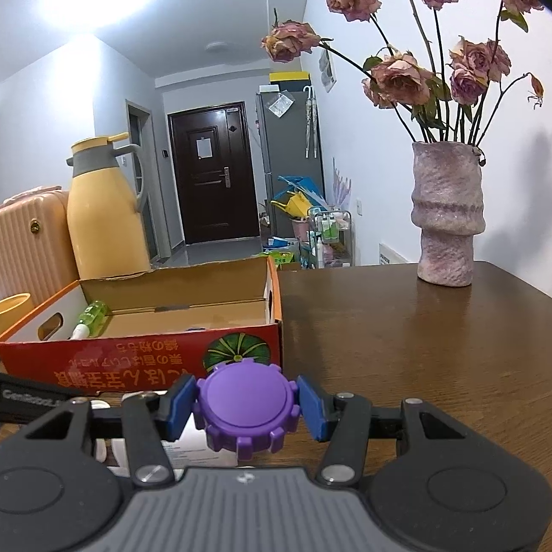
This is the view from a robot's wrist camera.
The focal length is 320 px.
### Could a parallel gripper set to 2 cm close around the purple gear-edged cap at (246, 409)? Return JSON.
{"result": false}

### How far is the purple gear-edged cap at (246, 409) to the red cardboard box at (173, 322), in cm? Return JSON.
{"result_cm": 34.1}

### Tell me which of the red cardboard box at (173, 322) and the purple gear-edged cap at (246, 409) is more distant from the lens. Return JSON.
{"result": "red cardboard box"}

